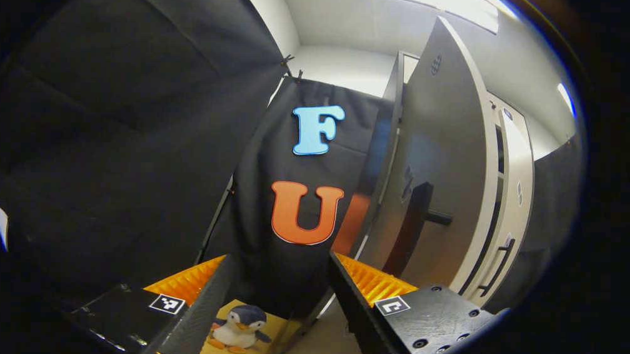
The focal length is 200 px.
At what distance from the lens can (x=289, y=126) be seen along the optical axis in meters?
1.11

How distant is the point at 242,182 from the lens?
0.99m

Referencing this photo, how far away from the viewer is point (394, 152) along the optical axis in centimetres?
41.9

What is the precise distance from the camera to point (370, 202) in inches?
15.45

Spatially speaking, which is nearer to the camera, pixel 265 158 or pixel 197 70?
pixel 197 70

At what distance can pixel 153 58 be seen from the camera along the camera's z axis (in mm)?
359

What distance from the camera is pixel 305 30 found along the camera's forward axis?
6.486ft

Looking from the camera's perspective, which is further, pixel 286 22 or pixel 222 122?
pixel 286 22

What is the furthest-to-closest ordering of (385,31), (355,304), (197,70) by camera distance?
(385,31)
(197,70)
(355,304)

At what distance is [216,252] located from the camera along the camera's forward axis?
2.945 feet

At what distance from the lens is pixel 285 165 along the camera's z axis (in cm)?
104.5

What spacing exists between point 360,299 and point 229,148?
0.98 meters

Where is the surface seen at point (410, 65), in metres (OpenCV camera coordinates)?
(0.300, -0.369, 0.460)

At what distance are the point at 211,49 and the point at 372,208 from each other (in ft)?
2.82

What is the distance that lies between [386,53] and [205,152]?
2.62 meters

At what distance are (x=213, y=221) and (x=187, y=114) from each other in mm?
640

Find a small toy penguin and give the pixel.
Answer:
(237,328)

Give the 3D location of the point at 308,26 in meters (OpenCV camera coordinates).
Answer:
(0.005, -2.210, 1.897)
